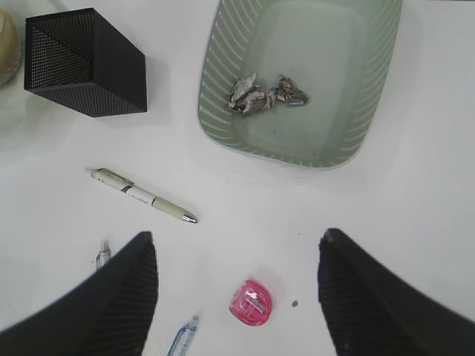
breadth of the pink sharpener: 0.042 m
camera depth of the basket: 0.384 m
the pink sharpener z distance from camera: 0.369 m
